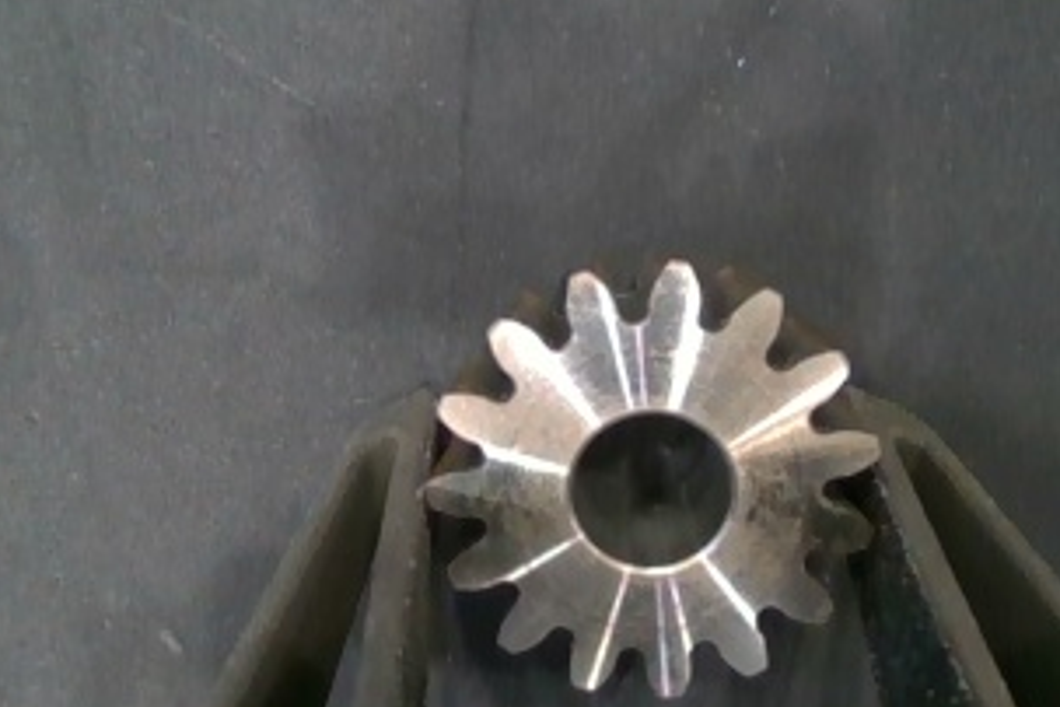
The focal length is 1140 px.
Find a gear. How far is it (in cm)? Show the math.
Position in the image: (641, 491)
Edges: (579, 685), (701, 291)
Apparent size = sqrt((701 - 579)^2 + (685 - 291)^2) = 412 px
Actual size: about 4.1 cm
Depth = focal length * actual size / apparent size = 1140 * 4.1 / 412 = 11.3 cm
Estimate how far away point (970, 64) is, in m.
0.12
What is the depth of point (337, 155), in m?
0.12
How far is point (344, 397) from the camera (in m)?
0.13
